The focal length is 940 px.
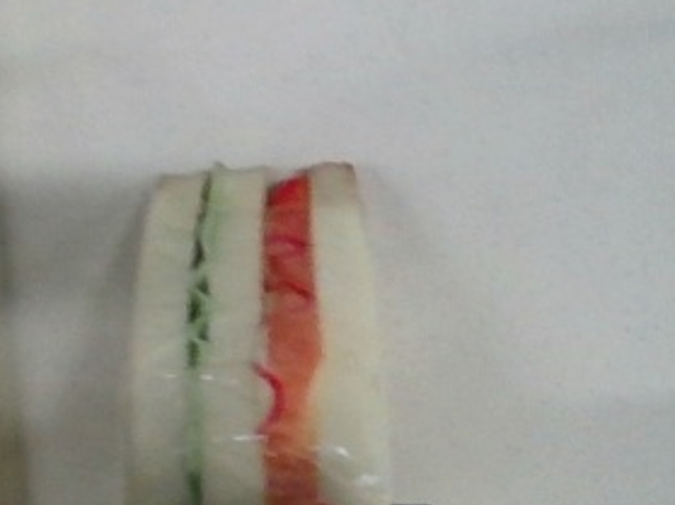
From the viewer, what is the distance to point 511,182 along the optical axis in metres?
0.235

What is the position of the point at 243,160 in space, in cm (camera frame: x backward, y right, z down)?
(-22.7, -2.3, -2.2)

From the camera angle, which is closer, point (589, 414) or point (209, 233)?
point (209, 233)

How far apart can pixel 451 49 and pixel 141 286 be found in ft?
0.316

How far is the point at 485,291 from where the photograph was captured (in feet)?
0.782

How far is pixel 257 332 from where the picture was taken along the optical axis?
16.9 cm

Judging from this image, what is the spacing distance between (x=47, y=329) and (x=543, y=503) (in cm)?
13.2

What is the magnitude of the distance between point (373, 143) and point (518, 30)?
0.141ft

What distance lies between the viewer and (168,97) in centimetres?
22.3

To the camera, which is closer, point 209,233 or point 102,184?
point 209,233

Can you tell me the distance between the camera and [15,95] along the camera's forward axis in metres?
0.218

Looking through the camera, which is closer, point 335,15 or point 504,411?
point 335,15

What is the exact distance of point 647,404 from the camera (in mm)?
247

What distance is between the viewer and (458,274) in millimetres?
237

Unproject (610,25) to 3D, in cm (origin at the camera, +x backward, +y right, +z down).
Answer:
(-23.1, 6.3, -5.4)

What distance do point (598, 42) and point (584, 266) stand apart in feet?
0.176

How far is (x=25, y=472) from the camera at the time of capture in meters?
0.234
